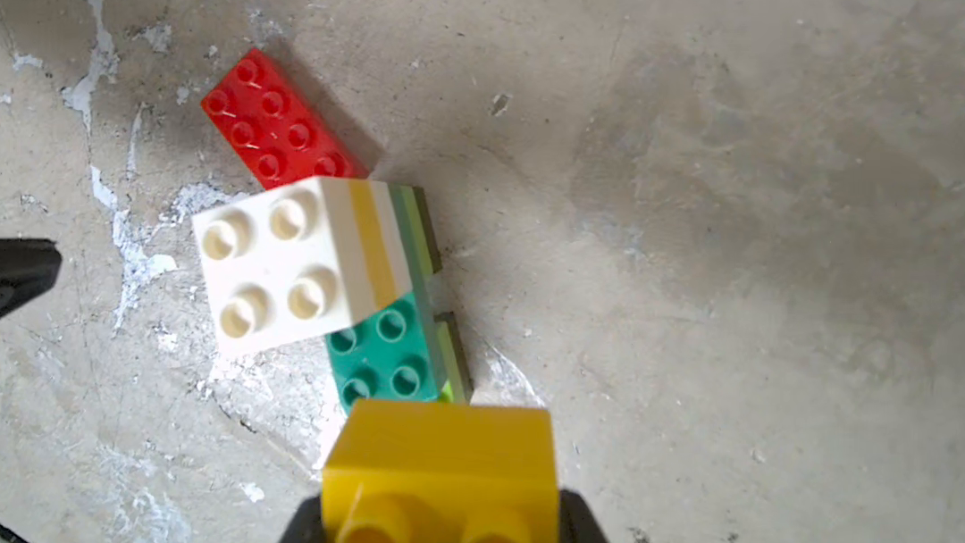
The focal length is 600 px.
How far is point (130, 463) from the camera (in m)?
0.264
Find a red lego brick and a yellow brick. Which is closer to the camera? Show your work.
Red lego brick: pixel (267, 123), depth: about 23.7 cm
Yellow brick: pixel (440, 476), depth: about 7.9 cm
Depths: 7.9 < 23.7
Closer to the camera: yellow brick
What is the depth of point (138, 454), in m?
0.264
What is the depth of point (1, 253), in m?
0.152
